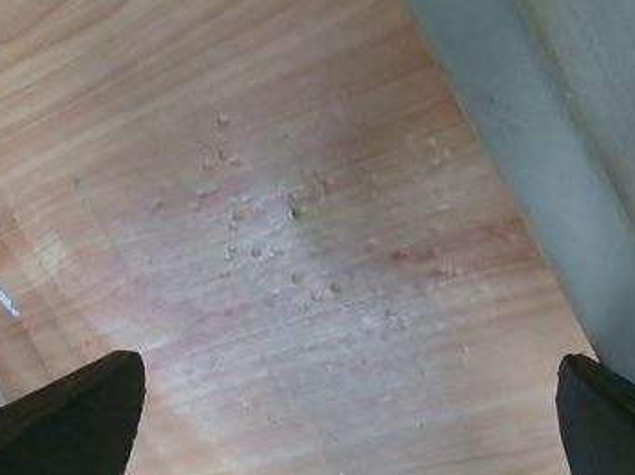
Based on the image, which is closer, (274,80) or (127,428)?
(127,428)

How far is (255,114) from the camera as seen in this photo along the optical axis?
0.191 meters

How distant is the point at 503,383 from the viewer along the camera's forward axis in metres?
0.194

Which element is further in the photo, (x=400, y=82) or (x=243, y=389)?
(x=243, y=389)

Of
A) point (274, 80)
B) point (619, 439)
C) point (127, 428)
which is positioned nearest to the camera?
point (619, 439)

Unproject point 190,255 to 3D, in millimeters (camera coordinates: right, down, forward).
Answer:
(-37, 6, 210)

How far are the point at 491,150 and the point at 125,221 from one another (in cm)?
12.4

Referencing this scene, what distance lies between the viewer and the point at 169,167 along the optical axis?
203 millimetres

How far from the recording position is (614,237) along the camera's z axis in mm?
123

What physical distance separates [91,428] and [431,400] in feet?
0.349

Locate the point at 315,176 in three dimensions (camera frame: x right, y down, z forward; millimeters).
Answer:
(0, -16, 192)

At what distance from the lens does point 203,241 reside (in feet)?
0.680

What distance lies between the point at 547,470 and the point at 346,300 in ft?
0.256

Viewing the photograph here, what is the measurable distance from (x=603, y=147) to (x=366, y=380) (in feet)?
0.307

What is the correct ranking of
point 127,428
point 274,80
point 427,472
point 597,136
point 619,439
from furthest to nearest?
point 427,472, point 274,80, point 597,136, point 127,428, point 619,439

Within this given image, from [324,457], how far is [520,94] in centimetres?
14.0

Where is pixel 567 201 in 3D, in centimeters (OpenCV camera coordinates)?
(4.5, -0.6, 12.3)

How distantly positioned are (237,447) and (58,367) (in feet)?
0.213

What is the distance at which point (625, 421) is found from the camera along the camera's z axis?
0.349ft

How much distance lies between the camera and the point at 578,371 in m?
0.133

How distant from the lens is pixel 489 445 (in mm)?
202

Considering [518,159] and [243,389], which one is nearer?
[518,159]

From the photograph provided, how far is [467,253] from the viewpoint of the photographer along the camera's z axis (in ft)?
0.611
